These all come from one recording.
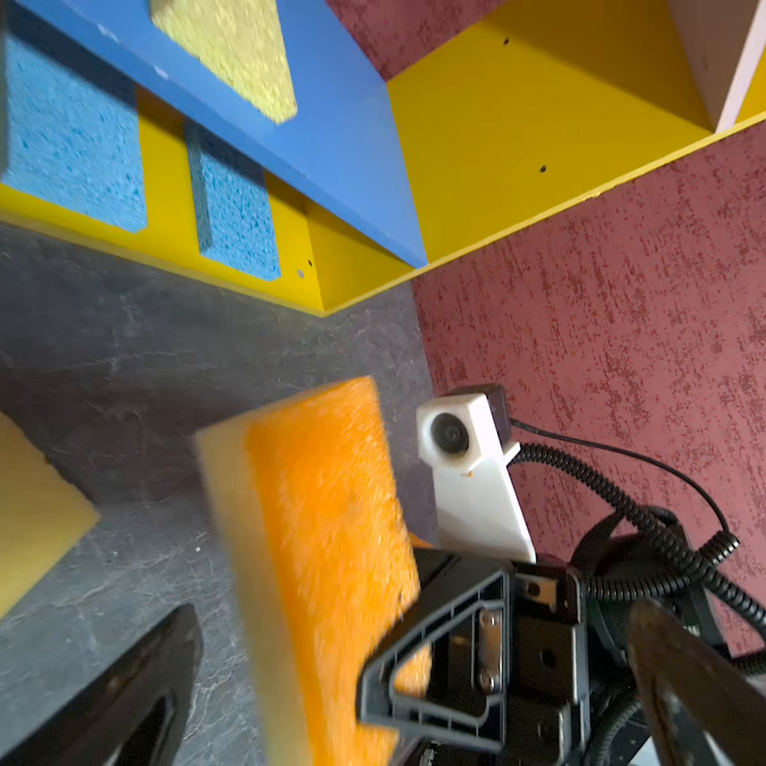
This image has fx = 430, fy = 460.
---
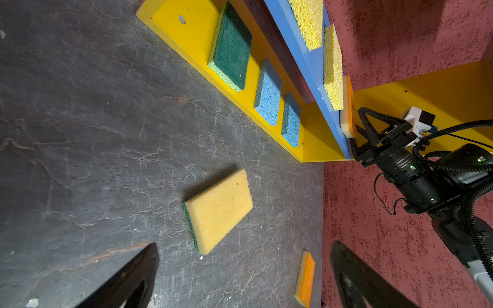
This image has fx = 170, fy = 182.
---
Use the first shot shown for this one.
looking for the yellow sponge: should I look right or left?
Left

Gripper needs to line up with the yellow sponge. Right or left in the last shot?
Right

